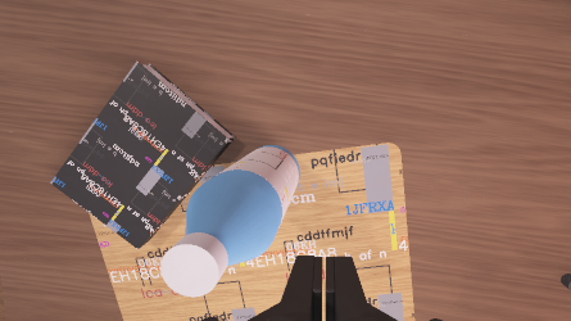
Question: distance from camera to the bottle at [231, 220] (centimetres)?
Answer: 18.1 cm.

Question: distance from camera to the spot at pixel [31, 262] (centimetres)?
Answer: 43.4 cm.

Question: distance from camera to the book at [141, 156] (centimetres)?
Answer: 35.0 cm.

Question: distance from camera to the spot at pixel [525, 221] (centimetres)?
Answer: 31.1 cm.

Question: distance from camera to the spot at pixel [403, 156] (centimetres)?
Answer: 32.1 cm.

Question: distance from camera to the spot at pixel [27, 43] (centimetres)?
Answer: 36.8 cm.

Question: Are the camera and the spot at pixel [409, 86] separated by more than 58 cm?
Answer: Nope.

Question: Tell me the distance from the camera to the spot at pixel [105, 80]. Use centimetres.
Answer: 36.2 cm.

